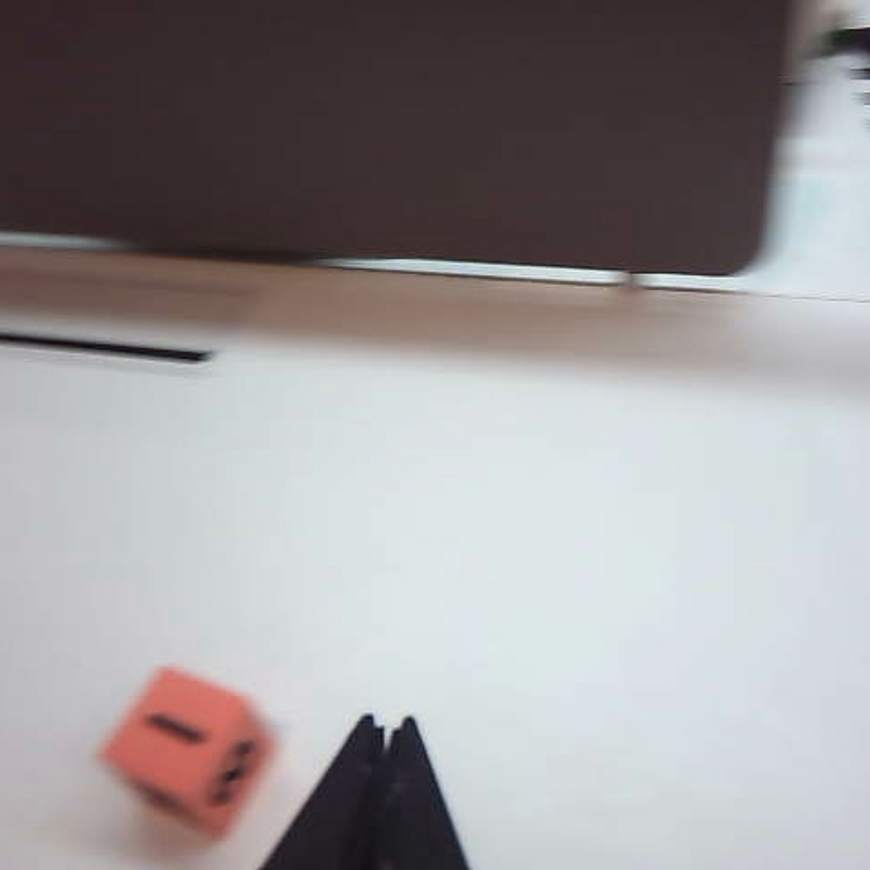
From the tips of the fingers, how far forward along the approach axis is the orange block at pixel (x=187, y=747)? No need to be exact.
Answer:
7 in along the approach axis.
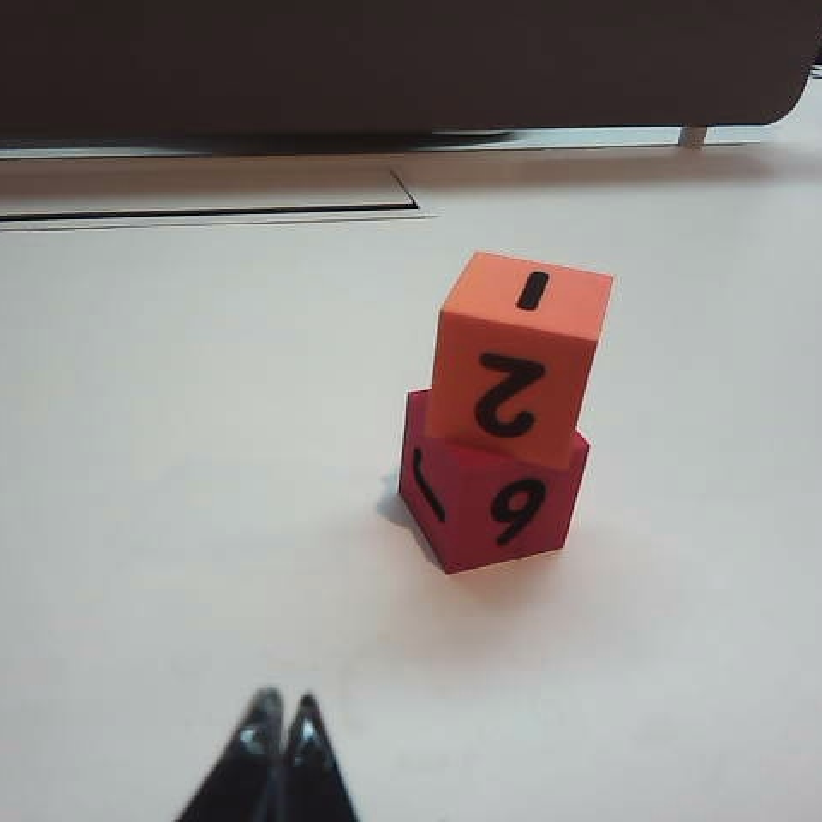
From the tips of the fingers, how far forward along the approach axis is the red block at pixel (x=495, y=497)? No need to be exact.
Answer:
6 in along the approach axis.
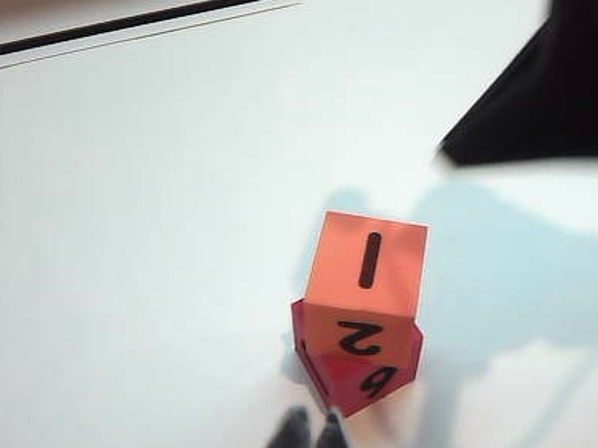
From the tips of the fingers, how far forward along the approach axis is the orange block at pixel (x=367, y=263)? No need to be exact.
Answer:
8 in along the approach axis.
